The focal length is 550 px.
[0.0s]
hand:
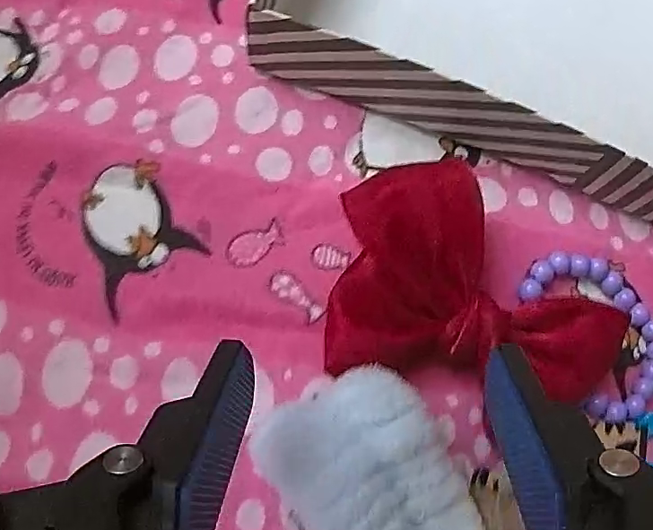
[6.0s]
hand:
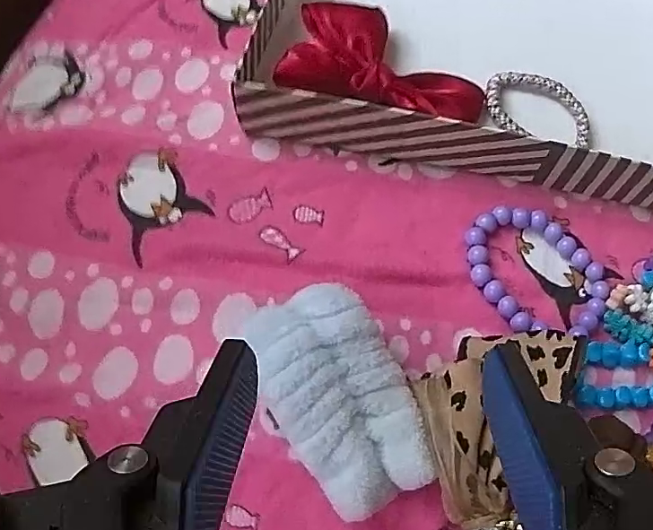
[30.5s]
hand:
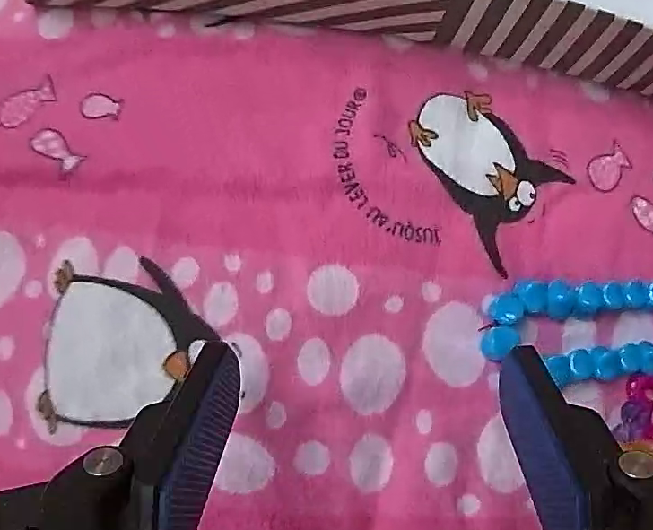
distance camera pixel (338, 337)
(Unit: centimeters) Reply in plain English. 14.4 cm, roughly.
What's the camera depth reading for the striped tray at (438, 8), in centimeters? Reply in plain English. It's 15.1 cm away.
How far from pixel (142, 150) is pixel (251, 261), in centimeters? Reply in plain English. They're about 4.7 cm apart.
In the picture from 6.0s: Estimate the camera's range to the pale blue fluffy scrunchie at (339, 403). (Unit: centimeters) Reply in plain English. About 17.8 cm.
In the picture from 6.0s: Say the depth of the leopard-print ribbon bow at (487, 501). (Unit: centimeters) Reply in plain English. About 17.2 cm from the camera.
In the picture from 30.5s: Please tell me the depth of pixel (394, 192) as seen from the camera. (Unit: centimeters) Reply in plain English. Pixel (394, 192) sits about 15.7 cm away.
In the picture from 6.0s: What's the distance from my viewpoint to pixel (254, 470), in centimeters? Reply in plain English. Somewhere near 20.1 cm.
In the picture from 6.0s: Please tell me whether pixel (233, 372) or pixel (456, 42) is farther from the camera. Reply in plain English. That's pixel (456, 42).
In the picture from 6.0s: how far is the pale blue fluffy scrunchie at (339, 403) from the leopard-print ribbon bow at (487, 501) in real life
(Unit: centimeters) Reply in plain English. ~6.2 cm
